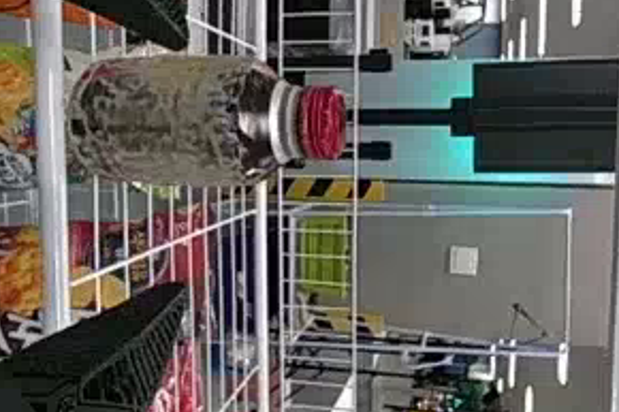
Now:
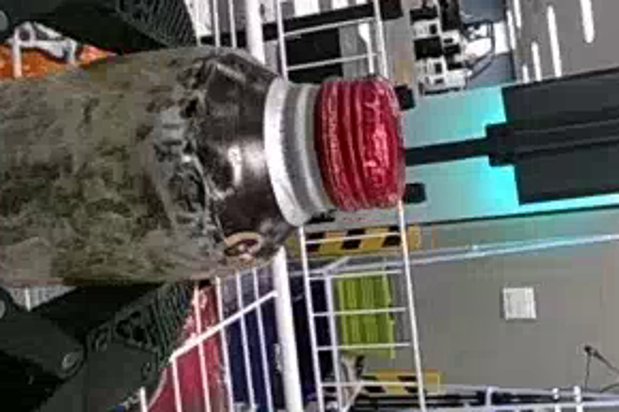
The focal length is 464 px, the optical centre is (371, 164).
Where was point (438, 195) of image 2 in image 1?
[402, 156]
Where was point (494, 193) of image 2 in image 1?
[452, 160]
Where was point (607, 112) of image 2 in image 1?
[560, 99]
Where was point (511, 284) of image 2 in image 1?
[458, 243]
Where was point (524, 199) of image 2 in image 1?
[478, 168]
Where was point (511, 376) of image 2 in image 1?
[444, 323]
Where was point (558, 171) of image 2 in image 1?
[510, 147]
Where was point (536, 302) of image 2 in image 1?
[479, 260]
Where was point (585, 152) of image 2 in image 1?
[536, 133]
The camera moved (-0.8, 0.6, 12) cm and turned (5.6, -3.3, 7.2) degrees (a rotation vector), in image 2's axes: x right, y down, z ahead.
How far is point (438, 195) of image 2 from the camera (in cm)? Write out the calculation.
Match in image 1: (402, 156)
Lens distortion: small
With the camera's turn undone = (402, 156) rotated by (-5.6, 3.3, -7.2) degrees = (431, 196)
Disparity in x = 431 - 438 = -7 px, too small to triangulate
Depth by eye ≈ 195.8 cm
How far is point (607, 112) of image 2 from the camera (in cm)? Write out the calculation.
Match in image 1: (560, 99)
Lens distortion: small
With the camera's turn undone = (560, 99) rotated by (-5.6, 3.3, -7.2) degrees = (582, 119)
Disparity in x = 582 - 607 = -25 px
Pixels from centre = 582 - 371 = 211 px
Depth = (focal length · move right - pixels from centre · move ahead) / disparity = (464 · (-0.8) - 211 · 12) / (-25) = (-371.2 - 2532) / (-25) = -2903.2 / (-25) = 116.1 cm
